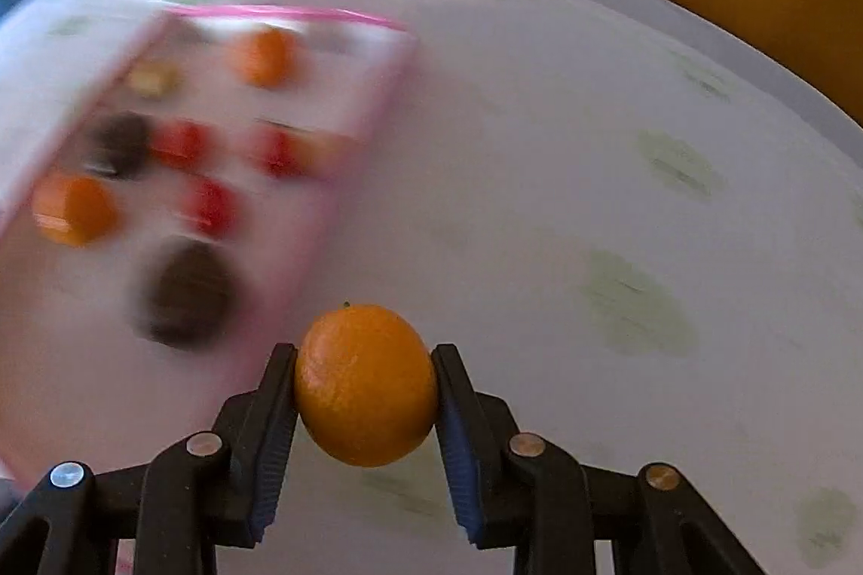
Which is more likely to get stuck when fed through a small hole, the pink-rimmed tray @ x=44, y=358 or the dark wrinkled fruit @ x=191, y=293? the pink-rimmed tray
Where would the red tomato @ x=208, y=208 land, bottom or top, once the image is given a quarter-turn counterclockwise? bottom
If the rule is 'grab the small orange @ x=363, y=371 unless it is farther from the camera than the red tomato @ x=208, y=208', should the small orange @ x=363, y=371 be grabbed? yes
To increase the gap between the dark wrinkled fruit @ x=191, y=293 and the small orange @ x=363, y=371 by moving only the dark wrinkled fruit @ x=191, y=293, do I sweep it left or right in the image? left
Would the pink-rimmed tray @ x=44, y=358 survive a crop that discards the right half of the image? yes
If the picture were rotated 270 degrees clockwise, would the small orange @ x=363, y=371 appear below or above the red tomato @ x=208, y=208? above
